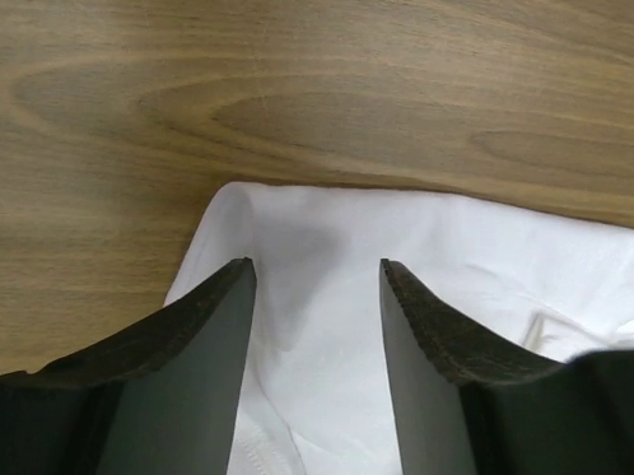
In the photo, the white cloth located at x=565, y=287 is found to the right of the gripper.
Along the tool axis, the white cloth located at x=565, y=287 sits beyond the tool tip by 3.6 centimetres.
